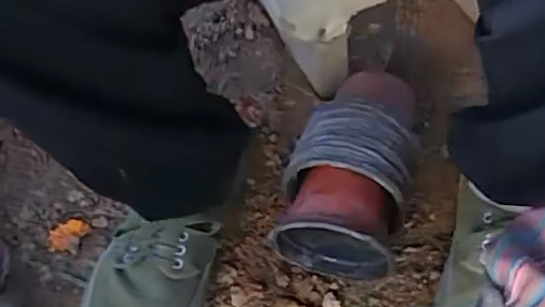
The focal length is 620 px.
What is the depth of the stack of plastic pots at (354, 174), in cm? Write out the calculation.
Edge pixels: (376, 71), (323, 274)
True size ≈ 18.0 cm
Size in the image = sqrt((376 - 323)^2 + (274 - 71)^2) = 210 px
Distance from the camera = focal length * true size / size in the image = 620 * 18.0 / 210 = 53.1 cm
